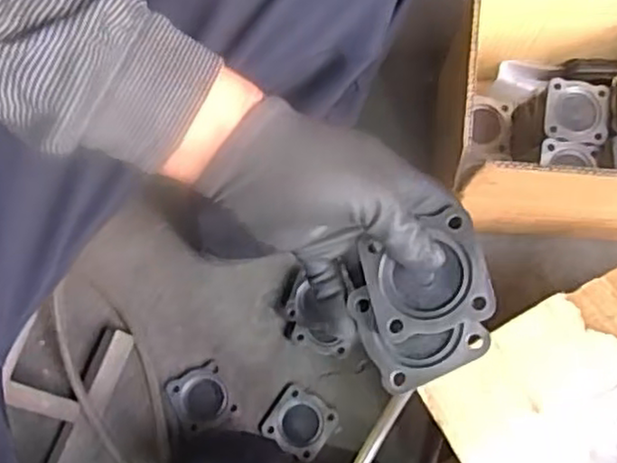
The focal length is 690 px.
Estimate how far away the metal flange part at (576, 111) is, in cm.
73.3
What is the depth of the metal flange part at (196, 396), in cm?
77.1
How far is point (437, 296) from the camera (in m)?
0.397
